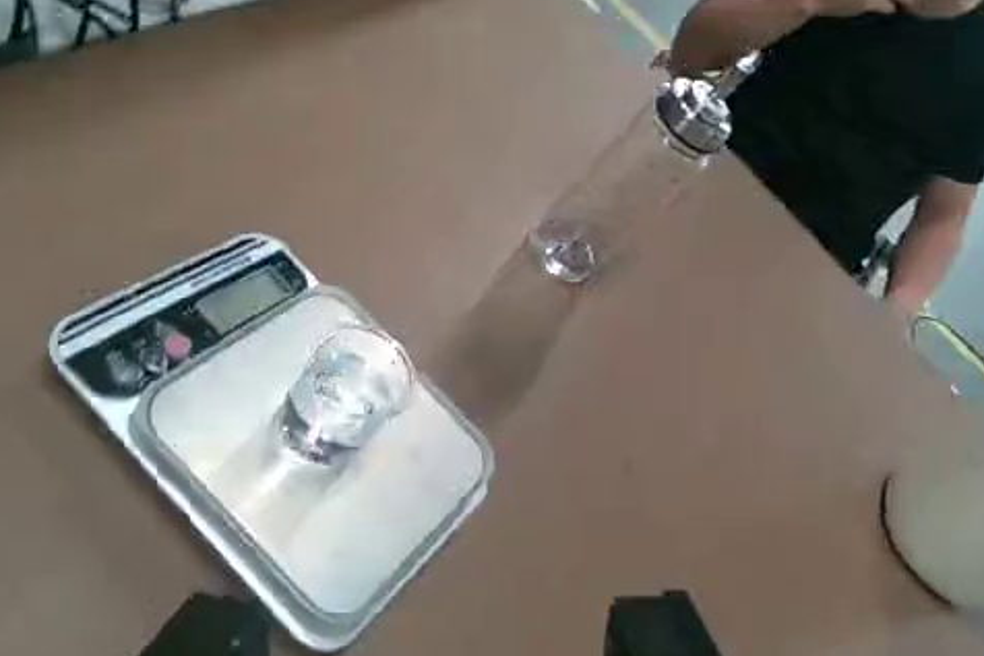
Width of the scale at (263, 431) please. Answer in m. 0.125 m, roughly.
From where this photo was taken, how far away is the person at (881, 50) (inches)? I'd say 47.3 in.
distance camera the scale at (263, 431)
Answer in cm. I'd estimate 39.1 cm.
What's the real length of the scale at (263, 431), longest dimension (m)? It measures roughly 0.204 m.
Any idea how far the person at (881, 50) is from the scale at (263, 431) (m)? My estimate is 1.181 m.
